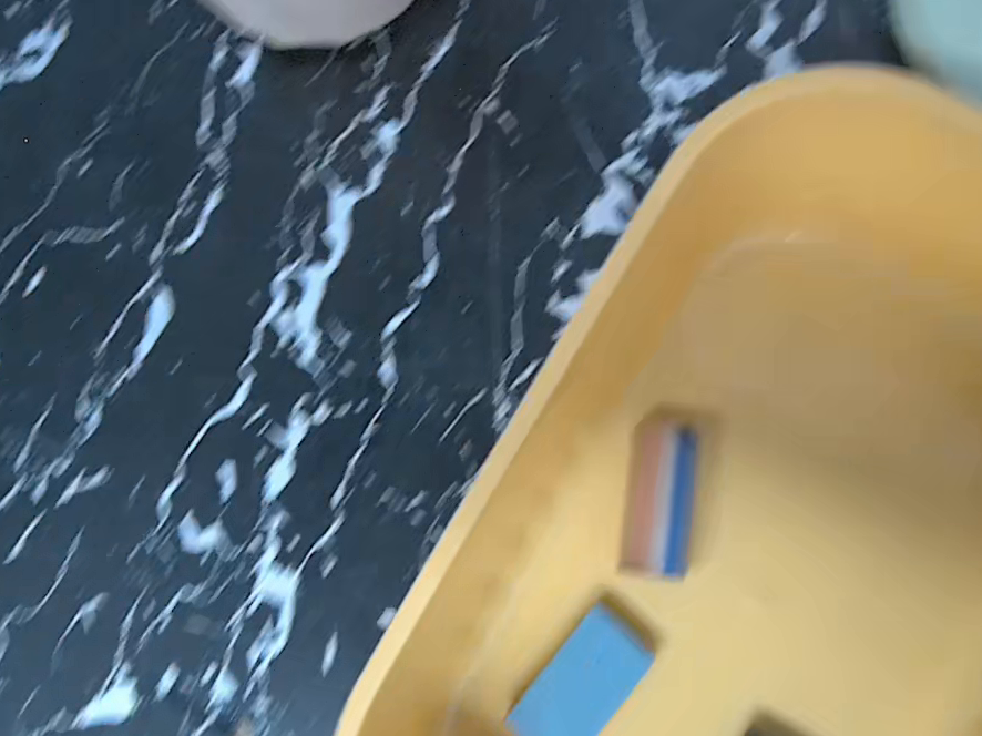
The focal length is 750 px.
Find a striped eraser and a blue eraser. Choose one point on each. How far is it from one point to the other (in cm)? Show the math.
Striped eraser: at (668, 448), depth ≈ 23.0 cm
Blue eraser: at (580, 692), depth ≈ 22.8 cm
Gap across the image ≈ 7.5 cm
Depth gap = 23.0 - 22.8 = 0.2 cm
Total distance = √(gap across the image² + depth gap²) = √(7.5² + 0.2²) = 7.5 cm
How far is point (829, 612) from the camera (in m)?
0.231
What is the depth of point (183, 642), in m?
0.259
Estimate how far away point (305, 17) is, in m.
0.261
